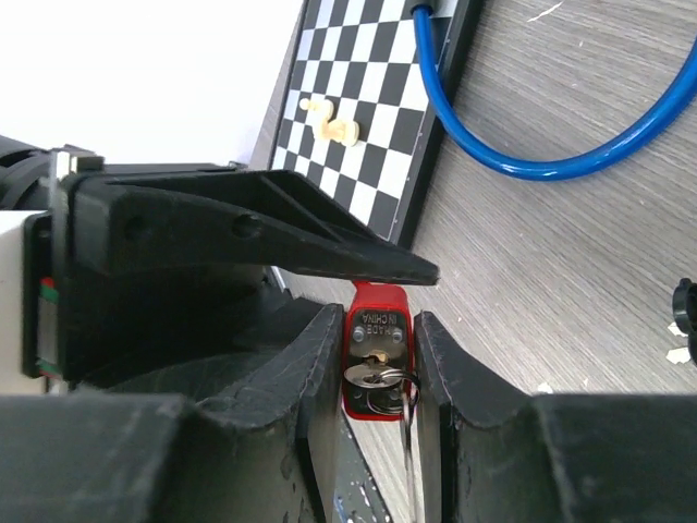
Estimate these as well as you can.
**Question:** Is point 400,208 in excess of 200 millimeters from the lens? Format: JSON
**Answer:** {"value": true}

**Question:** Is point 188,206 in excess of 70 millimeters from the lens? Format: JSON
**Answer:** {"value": true}

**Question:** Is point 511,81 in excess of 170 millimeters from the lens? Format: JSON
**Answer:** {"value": true}

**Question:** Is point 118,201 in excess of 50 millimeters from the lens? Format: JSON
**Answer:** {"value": true}

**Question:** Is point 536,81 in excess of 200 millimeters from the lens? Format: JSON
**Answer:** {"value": true}

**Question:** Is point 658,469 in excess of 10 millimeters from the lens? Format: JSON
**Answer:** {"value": true}

